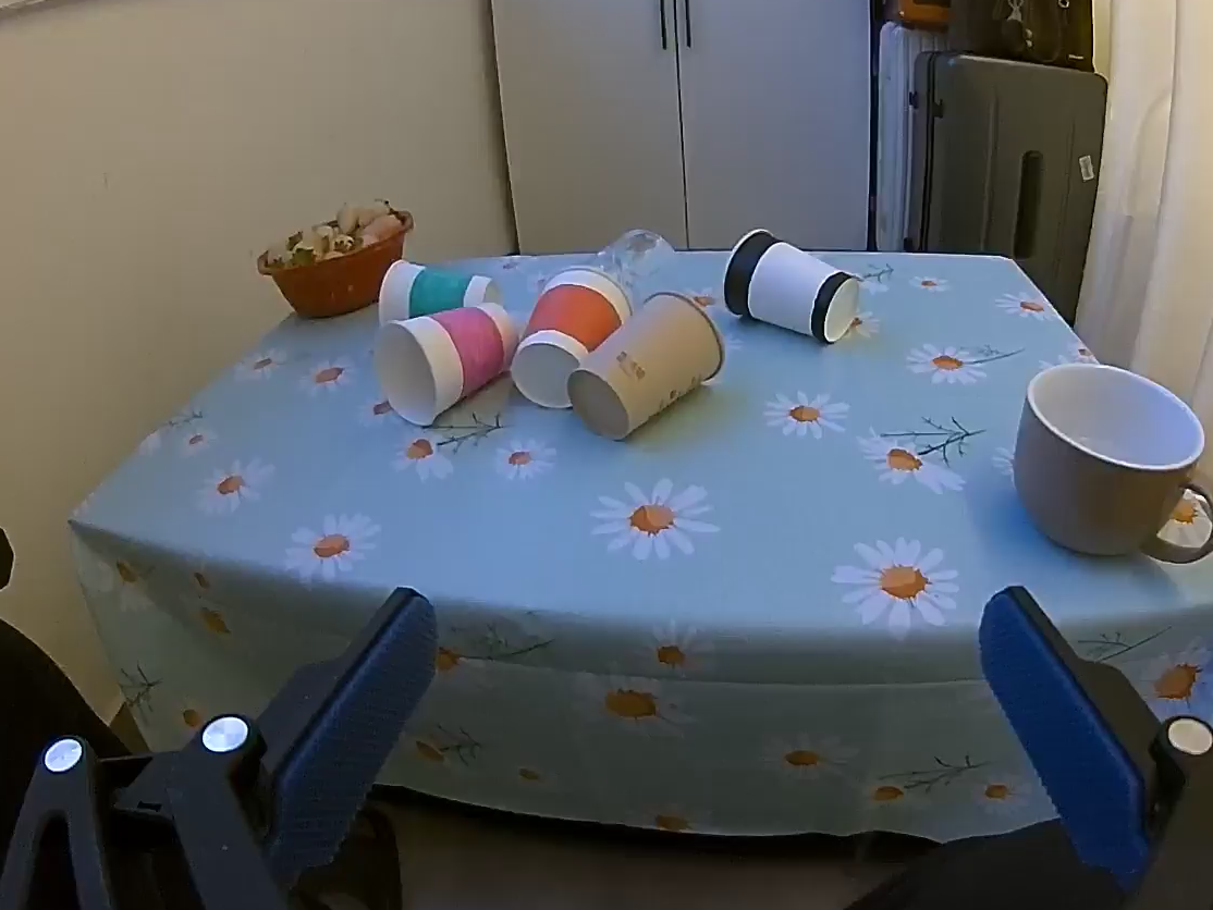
Comparing how far the table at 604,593 and the orange cup at 568,336 are from the camera, the nearer is the table.
Weighing the teal cup at 436,291 against the pink cup at 443,364 for camera distance, the nearer is the pink cup.
The breadth of the tan cup at 645,367 is about 5.6 cm.
A grasp on the white cup at 792,285 requires a jaw opening of about 6.1 cm.
Between the tan cup at 645,367 and the white cup at 792,285, the one more in the foreground is the tan cup.
Tip to tip, the tan cup at 645,367 measures about 10.3 cm.
